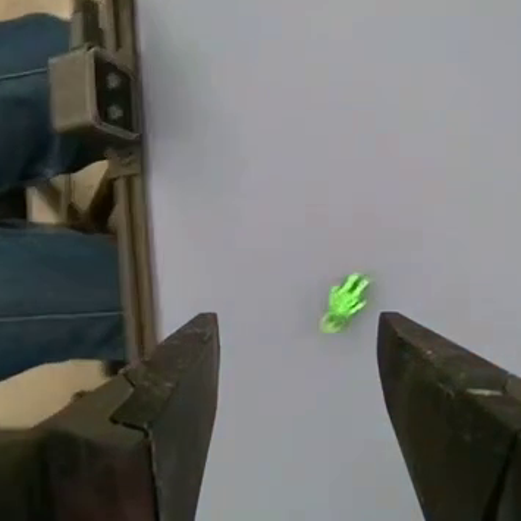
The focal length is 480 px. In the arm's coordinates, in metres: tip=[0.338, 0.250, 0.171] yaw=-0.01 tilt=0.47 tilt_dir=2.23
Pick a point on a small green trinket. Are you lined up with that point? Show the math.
Small green trinket: pixel (347, 303)
Going straight down, the gripper lands at: (363, 291)
Error right in the image: about -0.008 m
Error up in the image: about -0.007 m
Image right, in the arm's axes = (cos(yaw), sin(yaw)) = (cos(-0.01), sin(-0.01)) = (1.000, -0.010)
Image up, in the arm's axes = (-sin(yaw), cos(yaw)) = (0.010, 1.000)
Move = error right * image right + error up * image up = -0.008 * (1.000, -0.010) + (-0.007) * (0.010, 1.000) = (-0.008, -0.007) m
New position = tip + move = (0.338, 0.250) + (-0.008, -0.007) = (0.330, 0.243) m
Length of the move = sqrt((-0.008)^2 + (-0.007)^2) = 0.011 m
Lined up (within 0.02 m)? 0.011 < 0.02, so yes
